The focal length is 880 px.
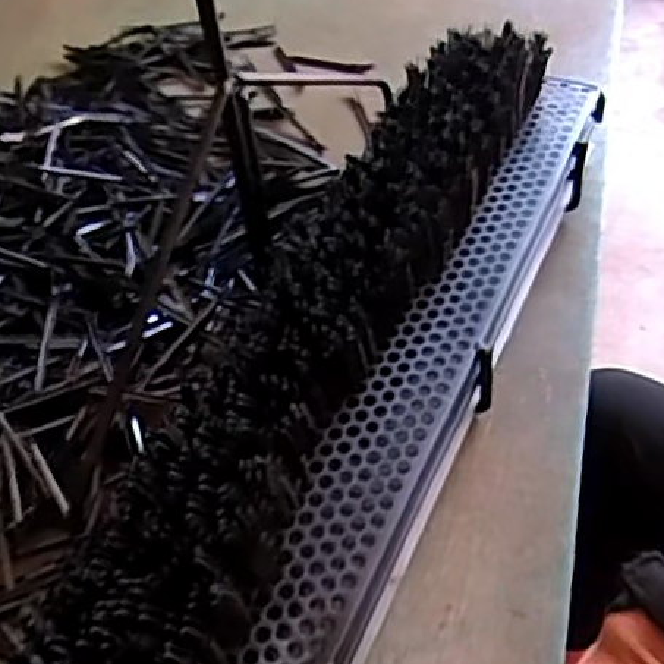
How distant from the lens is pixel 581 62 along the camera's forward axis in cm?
85.6

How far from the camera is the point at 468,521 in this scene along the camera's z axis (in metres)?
0.526

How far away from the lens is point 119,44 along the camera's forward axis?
0.922 metres

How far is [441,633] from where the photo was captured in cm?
48.5

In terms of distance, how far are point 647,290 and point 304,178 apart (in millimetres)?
841

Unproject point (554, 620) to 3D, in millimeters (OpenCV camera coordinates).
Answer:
(121, 157, 483)

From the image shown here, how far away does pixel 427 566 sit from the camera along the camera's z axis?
0.511 m

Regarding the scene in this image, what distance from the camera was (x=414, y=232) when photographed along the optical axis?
0.536 m

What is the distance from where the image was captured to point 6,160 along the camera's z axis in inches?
25.82

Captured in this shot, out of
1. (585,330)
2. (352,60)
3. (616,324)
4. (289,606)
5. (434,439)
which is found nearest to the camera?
(289,606)

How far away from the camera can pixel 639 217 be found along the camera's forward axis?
148.9 centimetres

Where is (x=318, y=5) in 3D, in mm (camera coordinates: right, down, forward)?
(-14, -351, 931)

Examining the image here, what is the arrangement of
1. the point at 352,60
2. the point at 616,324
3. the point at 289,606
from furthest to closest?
1. the point at 616,324
2. the point at 352,60
3. the point at 289,606

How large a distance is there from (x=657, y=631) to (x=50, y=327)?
0.434 m

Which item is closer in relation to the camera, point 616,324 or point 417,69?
point 417,69

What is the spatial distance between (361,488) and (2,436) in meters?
0.244

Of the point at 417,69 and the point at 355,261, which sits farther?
the point at 417,69

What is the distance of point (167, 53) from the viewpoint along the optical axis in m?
0.891

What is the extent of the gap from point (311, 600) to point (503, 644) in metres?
0.119

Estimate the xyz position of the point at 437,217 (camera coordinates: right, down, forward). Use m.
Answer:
(0.065, -0.071, 0.541)

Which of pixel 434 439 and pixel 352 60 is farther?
pixel 352 60

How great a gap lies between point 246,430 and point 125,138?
15.87 inches

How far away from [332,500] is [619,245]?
1.122 m
